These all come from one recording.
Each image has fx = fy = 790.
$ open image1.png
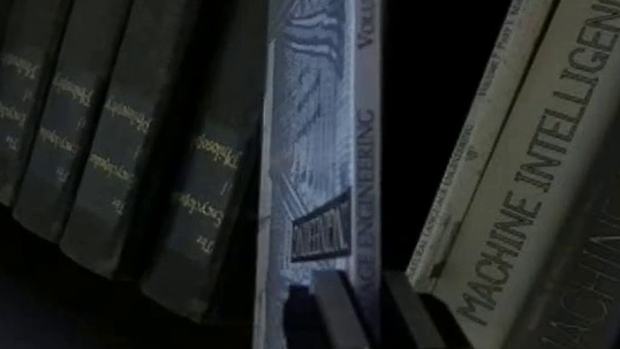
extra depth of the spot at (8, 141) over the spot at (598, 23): 75mm.
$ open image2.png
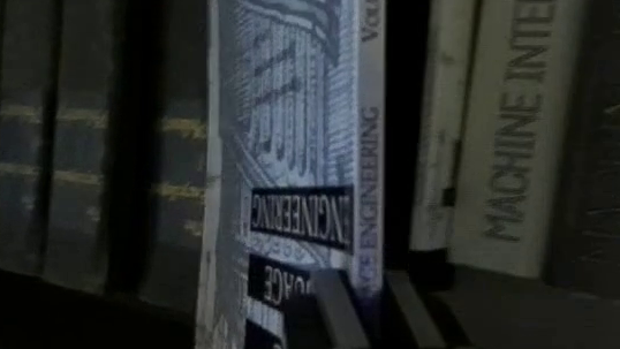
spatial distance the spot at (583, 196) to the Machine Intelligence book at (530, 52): 62mm.
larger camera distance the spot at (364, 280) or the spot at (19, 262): The spot at (19, 262).
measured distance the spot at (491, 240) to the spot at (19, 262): 214mm.
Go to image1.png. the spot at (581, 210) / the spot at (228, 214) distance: 149mm.
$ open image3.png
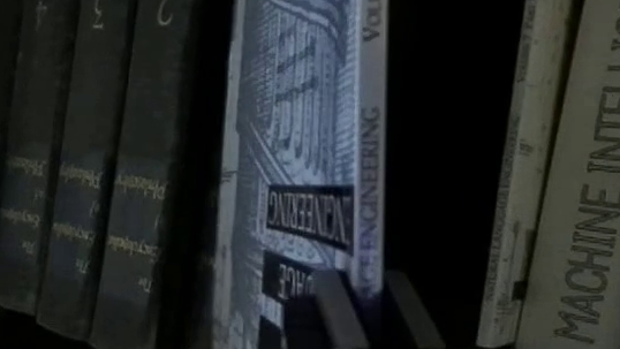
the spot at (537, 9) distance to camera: 307mm.
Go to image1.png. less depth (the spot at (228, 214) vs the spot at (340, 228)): The spot at (340, 228).
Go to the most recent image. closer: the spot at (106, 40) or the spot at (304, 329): The spot at (304, 329).
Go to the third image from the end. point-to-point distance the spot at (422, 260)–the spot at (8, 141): 238mm.
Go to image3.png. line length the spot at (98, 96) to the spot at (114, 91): 12mm.
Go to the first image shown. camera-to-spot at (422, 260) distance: 350mm.
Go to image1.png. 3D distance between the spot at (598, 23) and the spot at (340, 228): 230mm.
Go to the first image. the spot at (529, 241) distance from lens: 358mm.
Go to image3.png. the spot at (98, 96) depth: 367mm.
